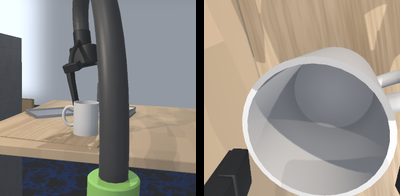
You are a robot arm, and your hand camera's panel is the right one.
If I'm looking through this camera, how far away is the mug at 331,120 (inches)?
Its depth is about 7.7 in.
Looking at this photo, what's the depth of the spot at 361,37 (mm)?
Roughly 174 mm.
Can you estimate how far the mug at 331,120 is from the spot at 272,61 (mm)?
I'd say 78 mm.
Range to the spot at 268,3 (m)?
0.184 m or so.
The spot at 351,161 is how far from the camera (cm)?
The depth is 13.1 cm.
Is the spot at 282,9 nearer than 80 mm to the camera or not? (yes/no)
no
